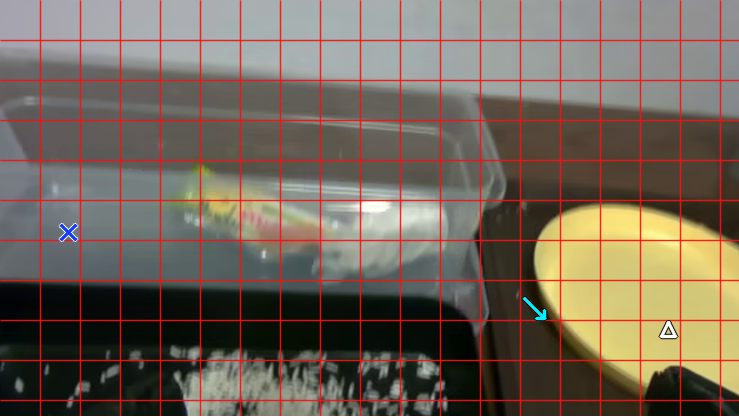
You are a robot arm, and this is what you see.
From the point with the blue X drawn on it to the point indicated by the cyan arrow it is 0.28 m.
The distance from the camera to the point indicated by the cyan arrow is 0.31 m.
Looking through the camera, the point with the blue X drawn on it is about 0.27 m away.
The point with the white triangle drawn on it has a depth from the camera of 0.31 m.
